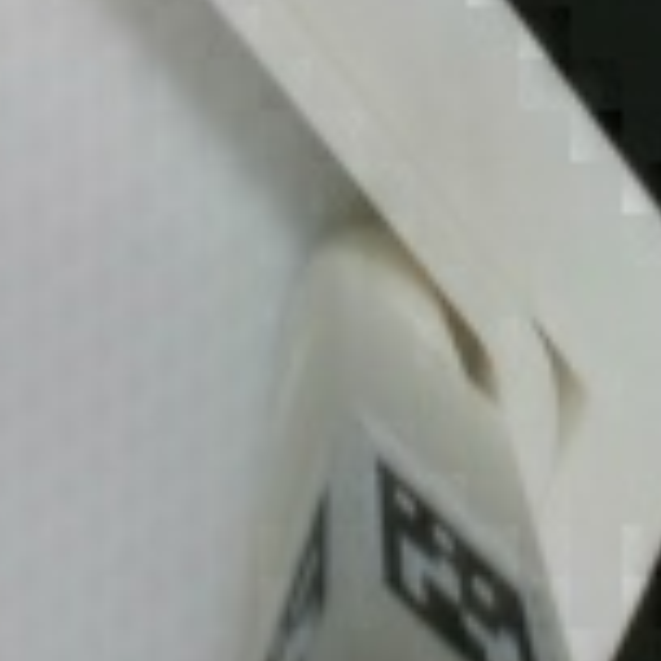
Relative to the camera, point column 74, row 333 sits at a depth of 192 millimeters.
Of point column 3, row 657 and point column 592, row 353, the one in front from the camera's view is point column 592, row 353.
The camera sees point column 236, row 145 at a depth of 187 millimeters.
